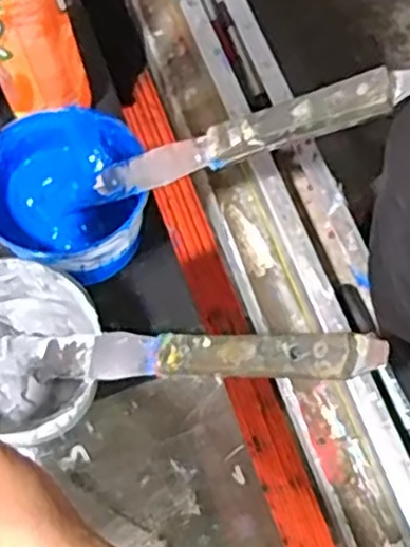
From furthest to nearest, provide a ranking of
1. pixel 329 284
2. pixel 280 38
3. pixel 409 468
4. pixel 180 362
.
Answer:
pixel 280 38
pixel 329 284
pixel 409 468
pixel 180 362

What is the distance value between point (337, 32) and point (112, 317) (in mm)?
1353

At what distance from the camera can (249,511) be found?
0.47 metres

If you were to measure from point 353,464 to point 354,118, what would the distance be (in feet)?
0.70

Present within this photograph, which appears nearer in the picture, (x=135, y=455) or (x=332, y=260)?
(x=135, y=455)

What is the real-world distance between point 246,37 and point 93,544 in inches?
17.22

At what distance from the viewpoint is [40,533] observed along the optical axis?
0.26 metres

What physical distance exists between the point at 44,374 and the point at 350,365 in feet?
0.66

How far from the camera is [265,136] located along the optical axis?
1.428ft

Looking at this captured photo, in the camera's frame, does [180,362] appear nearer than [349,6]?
Yes

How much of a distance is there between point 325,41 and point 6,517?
159.8cm

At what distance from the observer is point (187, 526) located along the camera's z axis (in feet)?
1.51

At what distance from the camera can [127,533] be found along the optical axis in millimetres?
458

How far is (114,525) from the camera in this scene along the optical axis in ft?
1.51

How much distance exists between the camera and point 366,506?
46.5 centimetres

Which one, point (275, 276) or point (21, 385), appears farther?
point (275, 276)

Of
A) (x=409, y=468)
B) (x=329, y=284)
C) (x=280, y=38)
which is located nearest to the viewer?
(x=409, y=468)

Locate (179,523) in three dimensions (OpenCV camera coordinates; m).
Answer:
(-0.016, 0.159, 0.461)

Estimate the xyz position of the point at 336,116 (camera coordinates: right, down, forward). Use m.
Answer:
(0.071, -0.084, 0.413)

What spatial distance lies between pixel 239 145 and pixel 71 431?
216mm

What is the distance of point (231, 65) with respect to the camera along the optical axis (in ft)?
1.91

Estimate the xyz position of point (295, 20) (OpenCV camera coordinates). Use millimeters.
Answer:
(194, -546, 1673)

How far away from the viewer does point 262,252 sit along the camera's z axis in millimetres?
544
